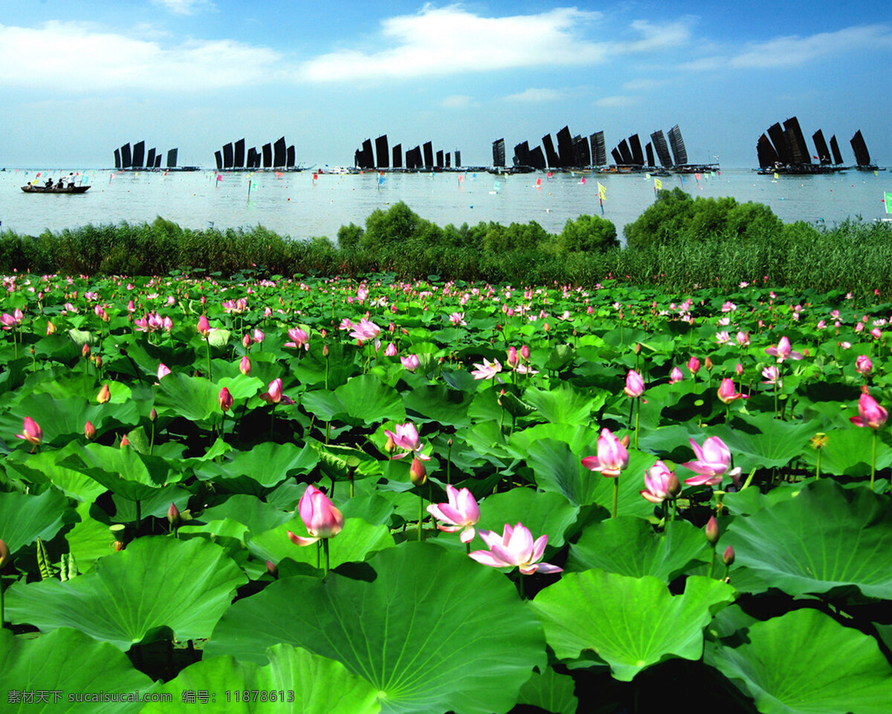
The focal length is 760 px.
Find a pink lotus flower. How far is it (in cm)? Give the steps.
Location: (514, 550)
Edge pixels: (469, 553), (563, 568)
Span in pixels = √((563 − 469)² + (568 − 553)²) = 95 px
Real span ≈ 20.8 cm
Distance = focal length × real span ÷ span in pixels = 760 × 20.8 ÷ 95 = 166.4 cm
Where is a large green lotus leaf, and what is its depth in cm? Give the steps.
Location: (629, 617)
Edge pixels: (540, 617), (732, 599)
Span in pixels = √((732 − 540)² + (617 − 599)²) = 193 px
Real span ≈ 42.3 cm
Distance = focal length × real span ÷ span in pixels = 760 × 42.3 ÷ 193 = 166.6 cm
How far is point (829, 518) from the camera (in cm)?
172.6
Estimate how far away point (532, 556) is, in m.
1.674
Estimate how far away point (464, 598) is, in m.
1.658
